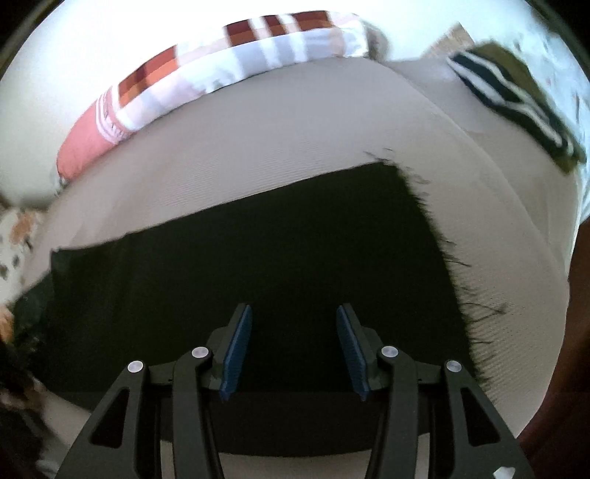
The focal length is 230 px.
(1) How far is the point at x=158, y=130 from me, looking through this camera? Tell me briefly.
Solution: Roughly 353 millimeters from the viewpoint.
(2) The point at x=304, y=330 and the point at x=447, y=195: how much farther off is the second one? Tell me briefly.
Solution: 24 millimeters farther.
(3) Is the point at x=311, y=305 in excess of 74 millimeters from the lens?
Solution: Yes.
